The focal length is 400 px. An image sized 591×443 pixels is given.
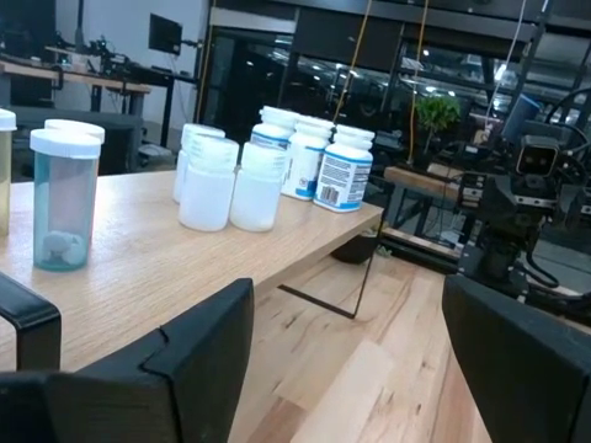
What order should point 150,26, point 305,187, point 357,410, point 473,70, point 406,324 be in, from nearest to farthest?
point 357,410 → point 305,187 → point 406,324 → point 150,26 → point 473,70

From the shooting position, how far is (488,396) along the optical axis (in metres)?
0.082

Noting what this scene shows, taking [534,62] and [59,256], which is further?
[534,62]

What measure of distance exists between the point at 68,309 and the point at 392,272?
587mm

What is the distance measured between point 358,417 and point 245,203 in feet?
0.692

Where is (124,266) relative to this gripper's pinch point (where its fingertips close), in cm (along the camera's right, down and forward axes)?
(-10.1, 0.2, 9.6)

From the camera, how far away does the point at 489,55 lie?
4026 mm

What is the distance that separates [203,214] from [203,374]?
0.209 metres

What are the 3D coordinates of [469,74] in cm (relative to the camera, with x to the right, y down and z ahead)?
(180.7, -152.5, 406.4)

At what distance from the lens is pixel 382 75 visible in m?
4.045

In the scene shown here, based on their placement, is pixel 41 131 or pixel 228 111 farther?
pixel 228 111

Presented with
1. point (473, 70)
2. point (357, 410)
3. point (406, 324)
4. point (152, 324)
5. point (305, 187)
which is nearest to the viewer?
point (152, 324)

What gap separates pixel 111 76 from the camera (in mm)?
3101

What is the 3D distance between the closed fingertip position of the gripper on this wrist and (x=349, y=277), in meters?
0.529

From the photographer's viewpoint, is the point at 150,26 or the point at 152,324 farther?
the point at 150,26

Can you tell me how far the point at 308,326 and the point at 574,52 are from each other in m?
4.948

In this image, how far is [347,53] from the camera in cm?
412.9

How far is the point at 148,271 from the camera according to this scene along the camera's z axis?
0.675 ft

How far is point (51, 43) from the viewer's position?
9.556 ft

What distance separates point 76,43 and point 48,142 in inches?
146.16

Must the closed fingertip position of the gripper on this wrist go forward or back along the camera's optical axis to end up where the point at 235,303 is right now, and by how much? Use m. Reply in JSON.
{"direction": "back", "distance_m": 0.021}

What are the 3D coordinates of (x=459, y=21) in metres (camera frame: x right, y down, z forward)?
(1.695, -2.062, 4.042)

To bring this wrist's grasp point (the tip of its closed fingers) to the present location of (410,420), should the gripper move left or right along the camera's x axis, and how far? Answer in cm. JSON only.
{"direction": "right", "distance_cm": 8.9}

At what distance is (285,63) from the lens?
421.9 cm

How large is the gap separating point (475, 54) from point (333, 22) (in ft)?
4.957

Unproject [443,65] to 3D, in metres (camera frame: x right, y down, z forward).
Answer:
(1.545, -1.620, 4.093)

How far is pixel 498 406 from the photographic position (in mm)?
78
